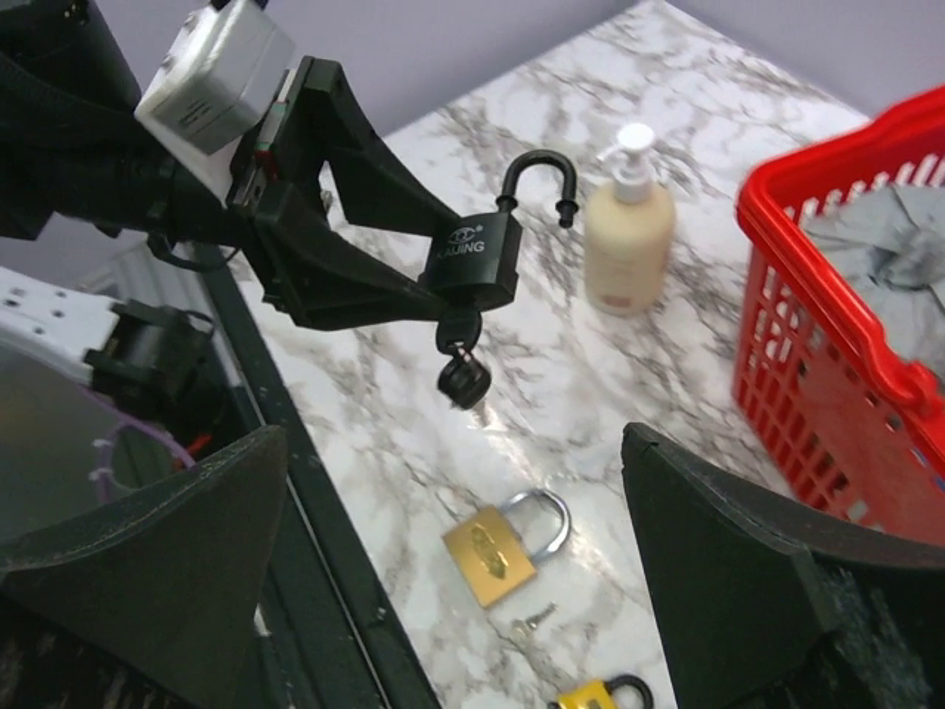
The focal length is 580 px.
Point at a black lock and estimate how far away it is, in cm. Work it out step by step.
Position in the image: (470, 272)
Opposite edges: (462, 304), (486, 213)
Apparent span = √((486 - 462)² + (304 - 213)²) = 94 px
Actual span ≈ 5.2 cm
Depth = focal length × actual span / apparent span = 580 × 5.2 / 94 = 32.1 cm
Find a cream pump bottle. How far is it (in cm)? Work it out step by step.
Position in the image: (631, 210)
Opposite edges: (585, 219), (675, 219)
Apparent span = 675 - 585 = 90 px
Actual span ≈ 7.4 cm
Depth = focal length × actual span / apparent span = 580 × 7.4 / 90 = 47.7 cm
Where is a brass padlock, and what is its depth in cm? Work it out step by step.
Position in the image: (488, 550)
Opposite edges: (462, 573), (566, 505)
Apparent span = √((566 - 462)² + (573 - 505)²) = 124 px
Actual span ≈ 10.2 cm
Depth = focal length × actual span / apparent span = 580 × 10.2 / 124 = 47.7 cm
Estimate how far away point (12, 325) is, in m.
0.427
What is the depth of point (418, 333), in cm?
60.0
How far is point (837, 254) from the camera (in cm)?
31.4
